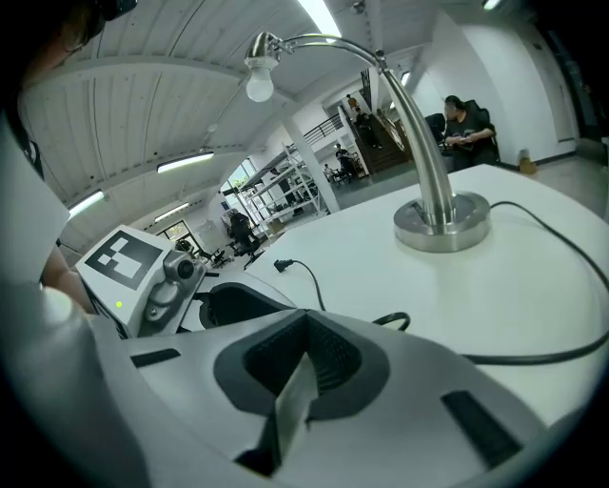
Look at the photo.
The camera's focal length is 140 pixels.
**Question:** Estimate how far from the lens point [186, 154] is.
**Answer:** 2.214m

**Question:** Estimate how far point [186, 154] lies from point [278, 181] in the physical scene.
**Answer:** 2.316m

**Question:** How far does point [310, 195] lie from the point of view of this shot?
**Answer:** 3.020m

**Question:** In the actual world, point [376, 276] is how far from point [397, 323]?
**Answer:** 0.069m

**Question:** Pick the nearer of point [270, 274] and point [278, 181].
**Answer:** point [270, 274]

